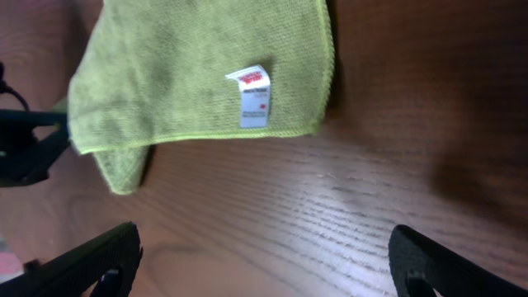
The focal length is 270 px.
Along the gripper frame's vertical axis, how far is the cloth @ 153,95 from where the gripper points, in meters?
0.023 up
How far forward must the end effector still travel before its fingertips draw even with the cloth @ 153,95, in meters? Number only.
0.127
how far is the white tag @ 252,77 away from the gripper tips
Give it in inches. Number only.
3.5
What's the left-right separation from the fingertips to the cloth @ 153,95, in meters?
0.083 left
